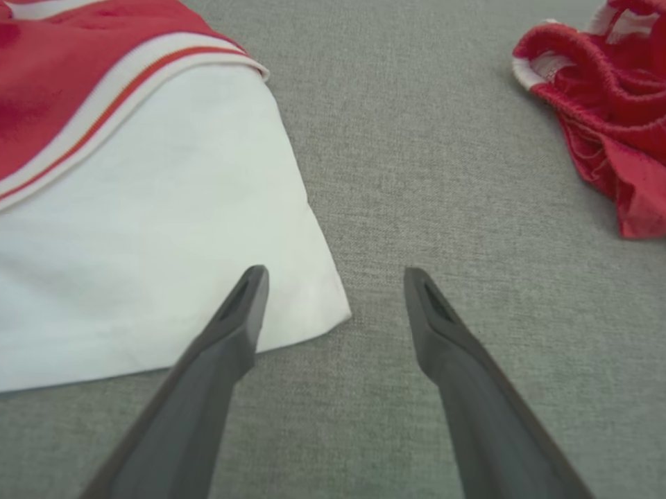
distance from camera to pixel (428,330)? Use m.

0.083

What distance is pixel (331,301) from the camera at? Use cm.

11.6

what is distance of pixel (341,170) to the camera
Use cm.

14.5

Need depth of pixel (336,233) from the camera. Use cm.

13.1

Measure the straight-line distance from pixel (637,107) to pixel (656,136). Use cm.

2.0

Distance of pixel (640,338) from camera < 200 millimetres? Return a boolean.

true

